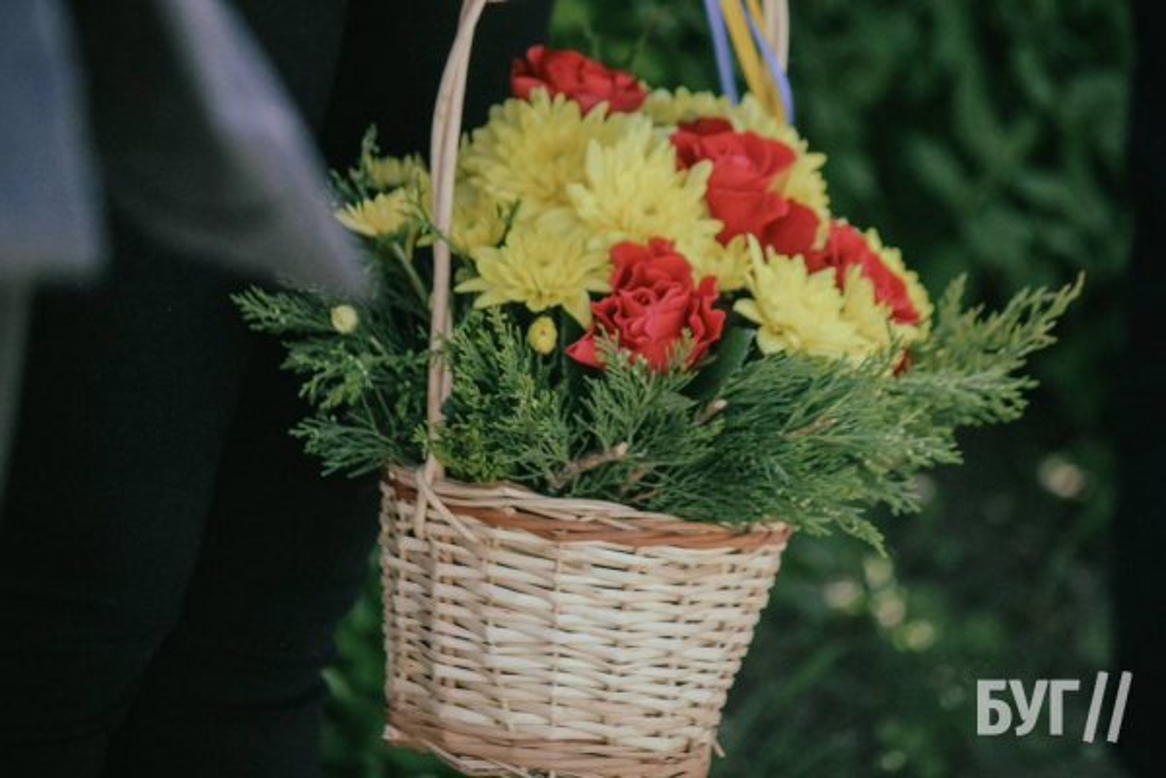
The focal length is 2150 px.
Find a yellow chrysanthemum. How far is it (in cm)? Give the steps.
Location: (537, 148)
Edge pixels: (469, 176), (646, 117)
Size in the image = sqrt((646 - 469)^2 + (176 - 117)^2) = 187 px
Actual size: about 7.9 cm
Distance = focal length * actual size / size in the image = 2150 * 7.9 / 187 = 90.8 cm
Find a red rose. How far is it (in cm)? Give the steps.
Location: (653, 306)
Edge pixels: (568, 347), (716, 282)
Size in the image = sqrt((716 - 568)^2 + (347 - 282)^2) = 162 px
Actual size: about 6.5 cm
Distance = focal length * actual size / size in the image = 2150 * 6.5 / 162 = 86.3 cm
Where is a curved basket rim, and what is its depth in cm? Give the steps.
Location: (580, 518)
Edge pixels: (381, 483), (782, 545)
Size in the image = sqrt((782 - 381)^2 + (545 - 483)^2) = 406 px
Actual size: about 16.3 cm
Distance = focal length * actual size / size in the image = 2150 * 16.3 / 406 = 86.3 cm
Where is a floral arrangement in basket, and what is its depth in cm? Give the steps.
Location: (648, 316)
Edge pixels: (240, 298), (1027, 380)
Size in the image = sqrt((1027 - 240)^2 + (380 - 298)^2) = 791 px
Actual size: about 32.7 cm
Distance = focal length * actual size / size in the image = 2150 * 32.7 / 791 = 88.9 cm
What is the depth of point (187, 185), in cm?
56.6
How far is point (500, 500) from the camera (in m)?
0.867
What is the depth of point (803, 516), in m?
0.884
